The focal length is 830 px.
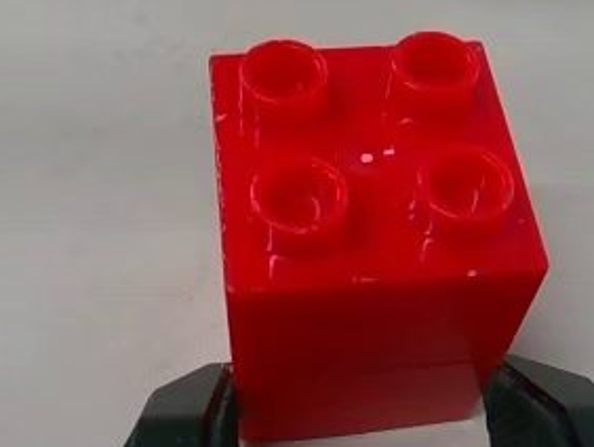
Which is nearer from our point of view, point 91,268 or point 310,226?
point 310,226

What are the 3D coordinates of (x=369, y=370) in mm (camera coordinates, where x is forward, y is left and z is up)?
(91, -8, -16)

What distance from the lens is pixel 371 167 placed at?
0.273 ft

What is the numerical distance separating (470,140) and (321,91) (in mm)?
16

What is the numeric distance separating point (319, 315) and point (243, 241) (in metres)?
0.011

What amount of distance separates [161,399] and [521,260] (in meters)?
0.039

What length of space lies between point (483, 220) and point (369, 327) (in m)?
0.017

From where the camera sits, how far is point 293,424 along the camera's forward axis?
0.097 metres

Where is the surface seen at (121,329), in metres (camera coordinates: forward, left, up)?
(0.110, 0.023, -0.014)

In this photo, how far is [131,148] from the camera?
4.99 inches

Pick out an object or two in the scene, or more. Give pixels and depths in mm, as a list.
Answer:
- red cube (369,228): 80 mm

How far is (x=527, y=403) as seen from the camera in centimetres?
8.3

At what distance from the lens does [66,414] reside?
0.339 ft

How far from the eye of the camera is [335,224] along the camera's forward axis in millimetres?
76

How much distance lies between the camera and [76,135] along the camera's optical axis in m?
0.128

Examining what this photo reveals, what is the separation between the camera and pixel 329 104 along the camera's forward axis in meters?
0.088

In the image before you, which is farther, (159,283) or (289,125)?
(159,283)

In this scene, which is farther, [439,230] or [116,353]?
[116,353]
